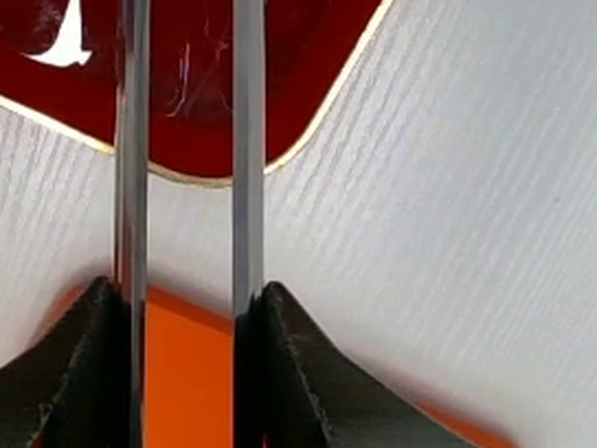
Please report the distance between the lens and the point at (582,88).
Approximately 253 millimetres.

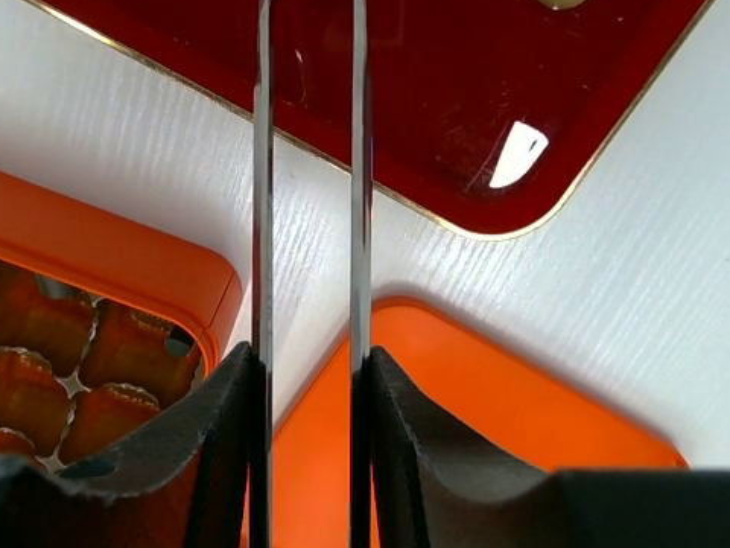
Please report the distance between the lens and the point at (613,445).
Approximately 294 millimetres.

